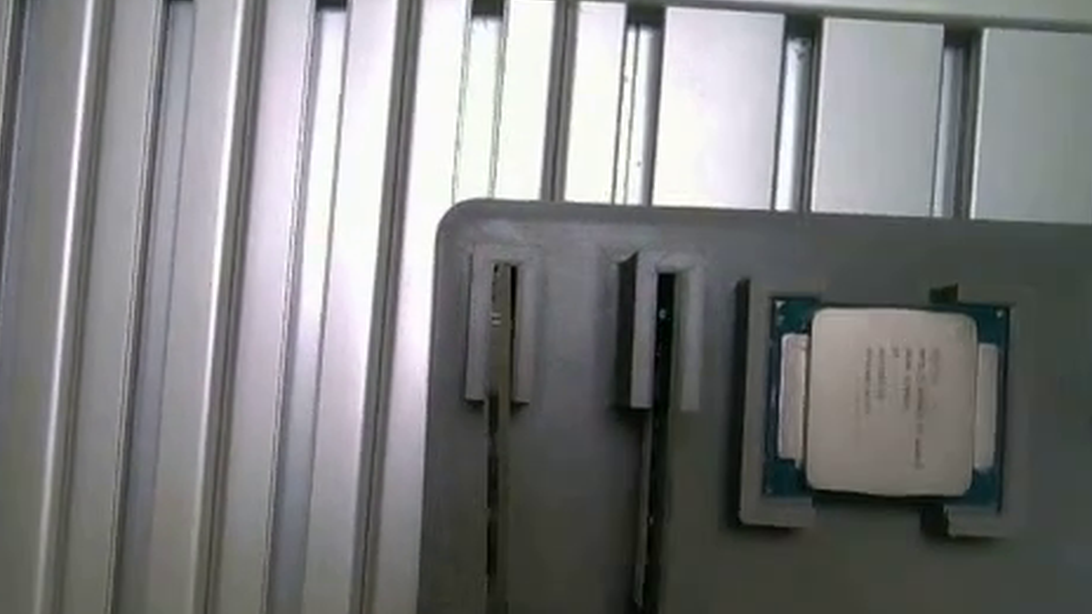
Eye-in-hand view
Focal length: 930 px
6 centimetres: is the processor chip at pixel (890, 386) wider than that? no
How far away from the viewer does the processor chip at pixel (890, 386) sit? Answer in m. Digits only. 0.207
